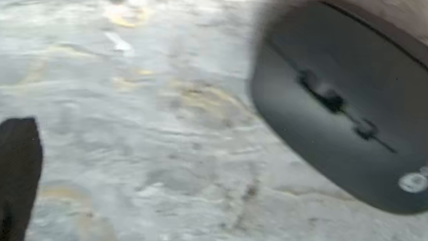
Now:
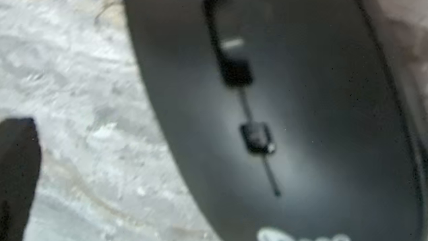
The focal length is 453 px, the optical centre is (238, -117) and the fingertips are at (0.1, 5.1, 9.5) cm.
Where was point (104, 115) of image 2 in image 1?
[154, 177]
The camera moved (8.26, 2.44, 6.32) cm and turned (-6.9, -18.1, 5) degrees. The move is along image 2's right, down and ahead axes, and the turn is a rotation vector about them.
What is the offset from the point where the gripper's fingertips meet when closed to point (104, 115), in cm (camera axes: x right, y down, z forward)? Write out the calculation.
In image 1: (154, 177)
Lens distortion: small
Without the rotation = (154, 177) rotated by (6.9, 18.1, -5) degrees = (321, 104)
Shift in x = 321 - 104 = 217 px
Pixels from centre = 321 - 238 = 83 px
Depth = (focal length · move right - pixels from centre · move ahead) / shift = (453 · 8.26 - 83 · 6.32) / 217 = (3741.78 - 524.56) / 217 = 3217.22 / 217 = 14.8 cm
Right of the camera ≈ -4.4 cm
Down from the camera ≈ 7.1 cm
Offset = (right, down, depth) - fingertips = (-4.4, 7.1, 14.8) - (0.1, 5.1, 9.5) = (-4.5, 2.0, 5.3) cm
Between the fingers? no
